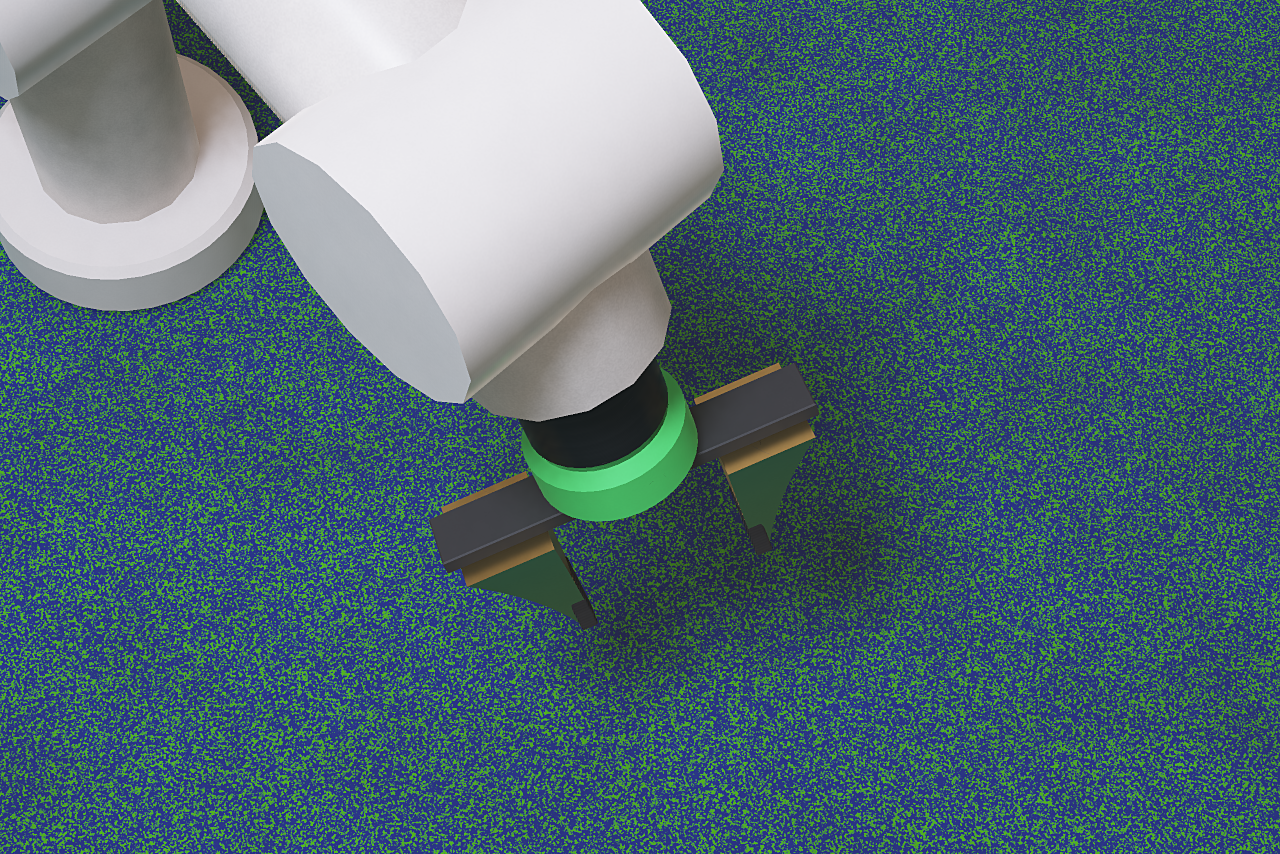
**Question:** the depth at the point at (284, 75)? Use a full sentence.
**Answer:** The distance from the camera to the point at (284, 75) comes out to 645 mm.

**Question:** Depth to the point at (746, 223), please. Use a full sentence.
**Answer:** The photo places the point at (746, 223) at a depth of 1036 mm.

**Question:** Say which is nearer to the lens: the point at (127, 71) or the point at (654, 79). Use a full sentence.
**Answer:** Comparing how far the point at (127, 71) and the point at (654, 79) are from the camera, the nearer is the point at (654, 79).

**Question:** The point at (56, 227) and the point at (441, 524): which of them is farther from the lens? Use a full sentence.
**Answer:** Comparing the point at (441, 524) and the point at (56, 227), the more distant object is the point at (56, 227).

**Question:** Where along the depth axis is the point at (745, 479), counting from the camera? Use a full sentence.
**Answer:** The depth at the point at (745, 479) is 764 mm.

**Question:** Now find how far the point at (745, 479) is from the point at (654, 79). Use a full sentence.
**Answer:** Going straight from the point at (654, 79) to the point at (745, 479) covers 174 mm.

